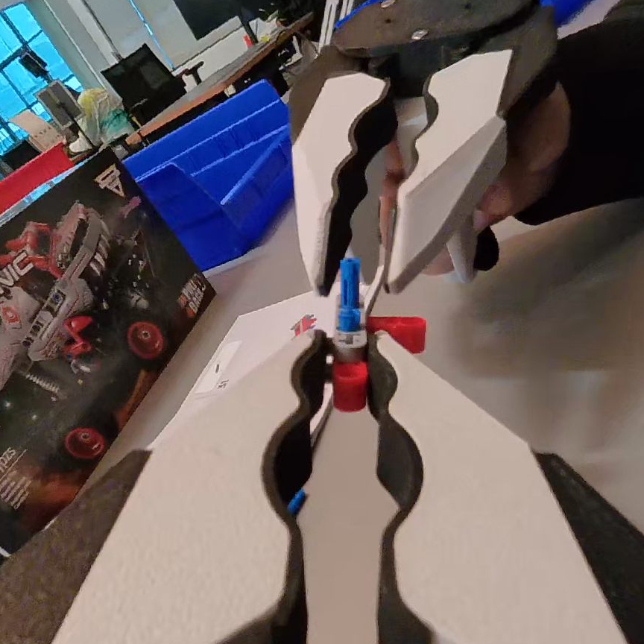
Which is closest to the camera between the spot at column 338, row 124 and the spot at column 271, row 641?
A. the spot at column 271, row 641 B. the spot at column 338, row 124
A. the spot at column 271, row 641
Of the two, the spot at column 115, row 402 and the spot at column 156, row 276, which is closest to the camera?
A. the spot at column 115, row 402 B. the spot at column 156, row 276
A. the spot at column 115, row 402
Out of the spot at column 404, row 101 and the spot at column 235, row 475, which is closer in?
A. the spot at column 235, row 475 B. the spot at column 404, row 101
A. the spot at column 235, row 475
What's the camera depth reading for the spot at column 606, row 358?
A. 23.1 centimetres B. 60.1 centimetres C. 96.9 centimetres D. 37.3 centimetres
A. 23.1 centimetres
